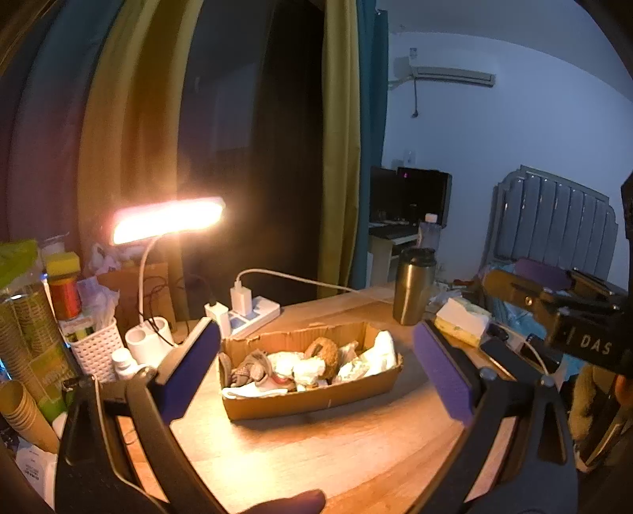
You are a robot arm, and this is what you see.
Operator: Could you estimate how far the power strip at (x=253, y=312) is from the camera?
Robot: About 511 millimeters.
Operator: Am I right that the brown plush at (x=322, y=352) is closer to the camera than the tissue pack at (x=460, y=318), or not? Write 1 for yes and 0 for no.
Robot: 1
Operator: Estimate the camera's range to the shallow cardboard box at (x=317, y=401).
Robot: It's about 288 millimeters away.
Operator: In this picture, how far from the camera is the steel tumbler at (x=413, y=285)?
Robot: About 479 millimeters.
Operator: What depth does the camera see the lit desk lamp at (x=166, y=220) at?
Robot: 216 millimeters.
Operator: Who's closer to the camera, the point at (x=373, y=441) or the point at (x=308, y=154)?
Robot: The point at (x=373, y=441), it seems.
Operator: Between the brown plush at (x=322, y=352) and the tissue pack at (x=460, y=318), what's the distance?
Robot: Estimated: 318 millimeters.
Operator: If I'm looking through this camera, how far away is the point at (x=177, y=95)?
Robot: Close to 376 millimeters.
